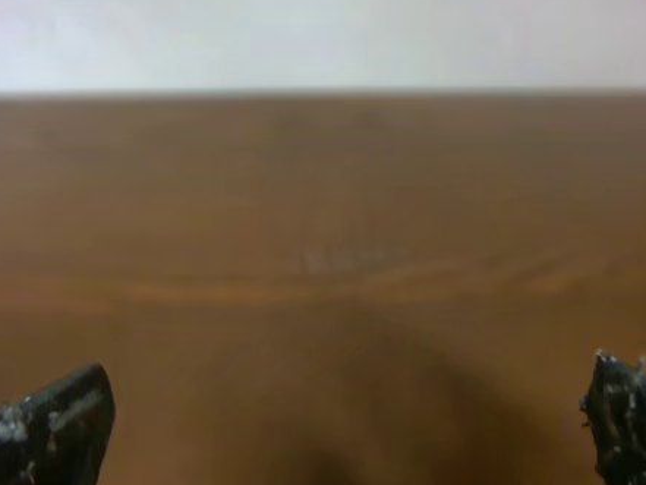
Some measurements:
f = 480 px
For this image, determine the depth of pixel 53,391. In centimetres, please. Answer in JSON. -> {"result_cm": 8.3}
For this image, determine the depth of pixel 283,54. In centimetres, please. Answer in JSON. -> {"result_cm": 54.3}
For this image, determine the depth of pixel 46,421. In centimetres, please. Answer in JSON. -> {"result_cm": 7.6}
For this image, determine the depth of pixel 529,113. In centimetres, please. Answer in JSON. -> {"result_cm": 53.3}
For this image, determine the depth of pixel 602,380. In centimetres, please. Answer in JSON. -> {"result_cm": 8.8}
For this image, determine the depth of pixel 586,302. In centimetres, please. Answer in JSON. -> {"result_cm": 30.6}
